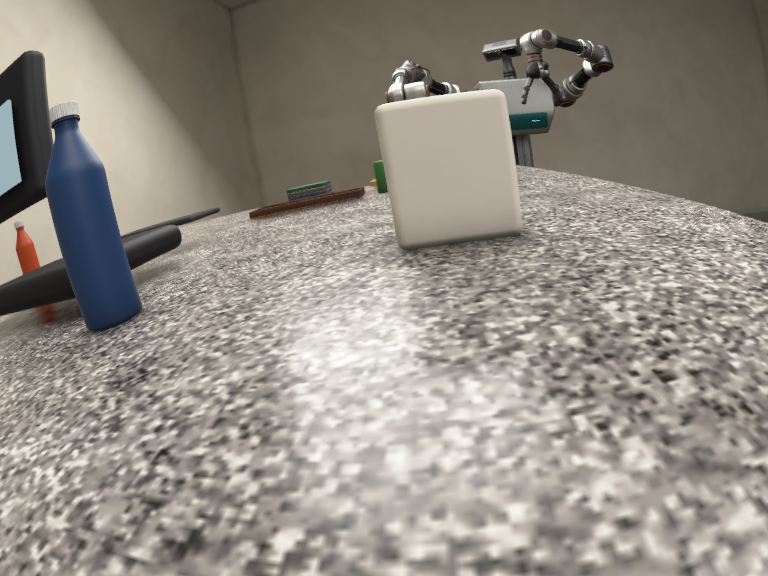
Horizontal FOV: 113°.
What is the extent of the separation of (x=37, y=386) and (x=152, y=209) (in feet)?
6.943

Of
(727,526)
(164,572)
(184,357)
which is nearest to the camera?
(727,526)

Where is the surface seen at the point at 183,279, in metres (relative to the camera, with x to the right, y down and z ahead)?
(-0.270, -0.011, 0.479)

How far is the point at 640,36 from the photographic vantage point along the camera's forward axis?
2.708m

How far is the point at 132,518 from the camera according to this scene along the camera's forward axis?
0.105 meters

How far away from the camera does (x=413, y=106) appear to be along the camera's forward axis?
34.0 centimetres

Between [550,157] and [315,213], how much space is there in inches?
121.43

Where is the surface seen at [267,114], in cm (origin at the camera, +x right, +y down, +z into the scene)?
(-109.6, -163.2, 332.0)

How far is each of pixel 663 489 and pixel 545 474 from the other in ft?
0.126

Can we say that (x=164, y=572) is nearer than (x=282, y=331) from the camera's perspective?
Yes

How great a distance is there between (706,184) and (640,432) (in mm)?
4693

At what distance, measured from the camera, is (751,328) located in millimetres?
138

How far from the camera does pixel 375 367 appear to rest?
18.9 centimetres

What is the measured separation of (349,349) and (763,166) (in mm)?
5481

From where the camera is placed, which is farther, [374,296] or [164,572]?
[374,296]

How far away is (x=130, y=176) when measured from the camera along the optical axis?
5.827ft

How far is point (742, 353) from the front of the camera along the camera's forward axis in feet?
0.408

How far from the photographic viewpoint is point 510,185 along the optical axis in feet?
1.172

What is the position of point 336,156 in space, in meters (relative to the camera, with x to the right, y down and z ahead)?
(-0.434, -1.202, 3.419)

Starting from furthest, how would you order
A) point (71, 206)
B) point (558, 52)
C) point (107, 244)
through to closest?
point (558, 52), point (107, 244), point (71, 206)

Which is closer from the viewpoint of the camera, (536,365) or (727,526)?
(727,526)

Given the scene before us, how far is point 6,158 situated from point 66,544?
534 millimetres

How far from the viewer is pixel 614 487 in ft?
0.300
